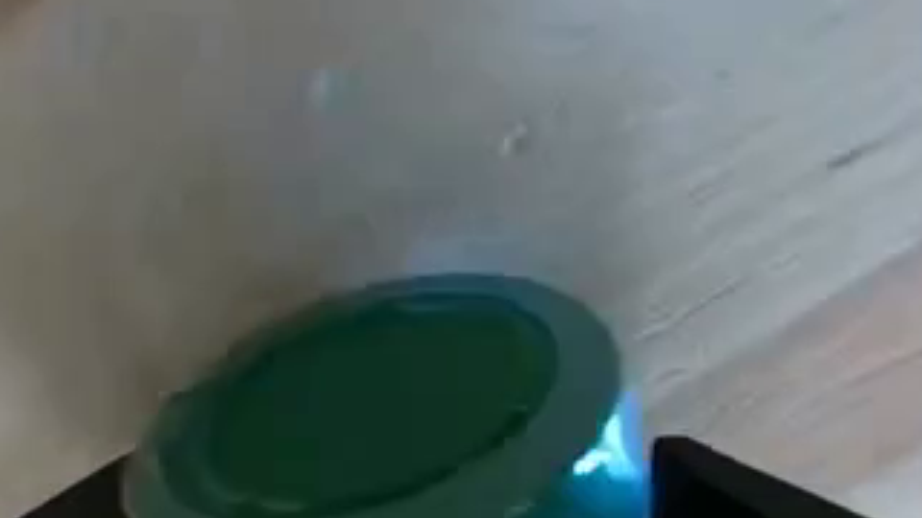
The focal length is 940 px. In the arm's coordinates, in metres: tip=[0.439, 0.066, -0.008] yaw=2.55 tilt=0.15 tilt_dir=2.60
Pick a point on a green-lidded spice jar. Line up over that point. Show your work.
Green-lidded spice jar: pixel (387, 482)
Going straight down, the gripper lands at: (427, 474)
Offset right in the image ≈ -0.010 m
Offset up in the image ≈ 0.015 m
Image right, in the arm's axes = (cos(yaw), sin(yaw)) = (cos(2.55), sin(2.55)) = (-0.830, 0.558)
Image up, in the arm's axes = (-sin(yaw), cos(yaw)) = (-0.558, -0.830)
Move = offset right × image right + offset up × image up = -0.010 × (-0.830, 0.558) + 0.015 × (-0.558, -0.830) = (0.000, -0.018) m
New position = tip + move = (0.439, 0.066) + (0.000, -0.018) = (0.439, 0.048) m
Length of the move = √(0.000² + (-0.018)²) = 0.018 m
Lined up before the move (within 0.02 m)? 0.018 < 0.02, so yes
